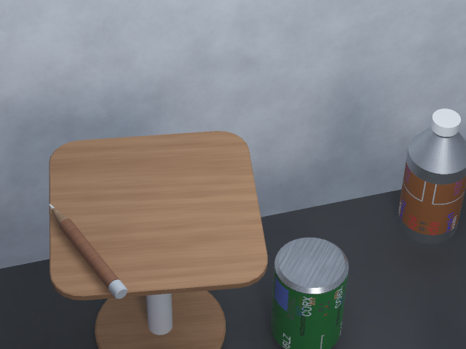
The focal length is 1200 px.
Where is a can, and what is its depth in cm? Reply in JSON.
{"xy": [309, 294], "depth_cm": 116.8}
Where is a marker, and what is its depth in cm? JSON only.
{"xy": [90, 255], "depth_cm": 107.2}
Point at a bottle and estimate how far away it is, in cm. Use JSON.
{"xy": [434, 181], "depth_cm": 128.6}
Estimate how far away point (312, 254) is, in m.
1.20
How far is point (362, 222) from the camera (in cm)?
137.9
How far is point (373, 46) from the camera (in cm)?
169.5
